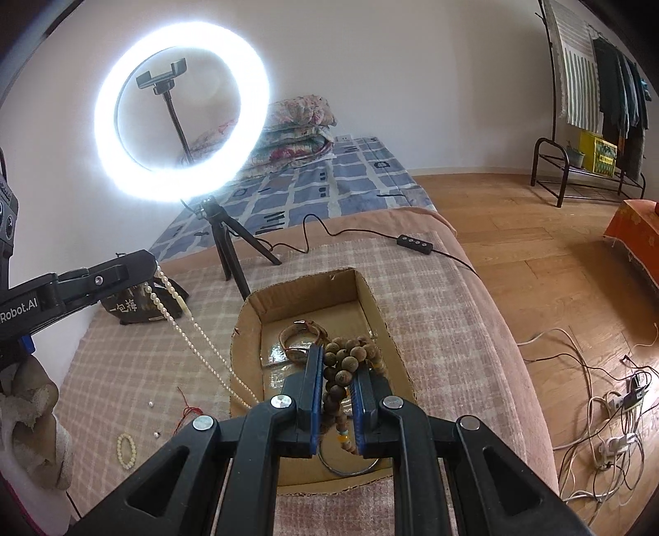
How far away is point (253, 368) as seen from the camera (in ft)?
0.997

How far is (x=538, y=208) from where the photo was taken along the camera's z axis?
1052mm

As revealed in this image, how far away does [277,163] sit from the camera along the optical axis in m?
1.041

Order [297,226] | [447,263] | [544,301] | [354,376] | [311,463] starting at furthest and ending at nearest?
[544,301]
[297,226]
[447,263]
[311,463]
[354,376]

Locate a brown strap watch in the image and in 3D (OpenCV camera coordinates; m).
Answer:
[303,334], at (-0.039, 0.066, 0.345)

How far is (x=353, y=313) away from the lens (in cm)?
35.9

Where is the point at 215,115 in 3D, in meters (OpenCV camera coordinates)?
(-0.730, -1.071, 1.200)

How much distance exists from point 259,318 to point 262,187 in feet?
2.431

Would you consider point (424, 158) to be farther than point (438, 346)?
Yes

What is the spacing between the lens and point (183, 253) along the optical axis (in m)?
0.659

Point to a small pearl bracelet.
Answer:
(126, 452)

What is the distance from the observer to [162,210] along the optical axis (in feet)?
2.957

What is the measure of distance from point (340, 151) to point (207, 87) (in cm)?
97.5

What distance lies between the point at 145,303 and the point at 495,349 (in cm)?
61.0

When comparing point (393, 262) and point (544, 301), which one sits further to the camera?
point (544, 301)

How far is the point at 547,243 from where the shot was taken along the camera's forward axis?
843 mm

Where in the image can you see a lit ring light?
(181, 128)

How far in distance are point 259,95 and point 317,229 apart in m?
0.352

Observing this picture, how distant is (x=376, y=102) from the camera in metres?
1.212

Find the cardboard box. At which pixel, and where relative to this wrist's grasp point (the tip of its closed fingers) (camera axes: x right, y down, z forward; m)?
[367, 297], offset (0.044, -0.023, 0.191)

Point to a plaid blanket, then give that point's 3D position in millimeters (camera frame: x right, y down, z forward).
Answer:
(124, 371), at (-412, 169, 356)

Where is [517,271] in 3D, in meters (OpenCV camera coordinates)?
(0.712, -0.057, 0.777)

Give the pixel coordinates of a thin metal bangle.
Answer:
[350, 466]
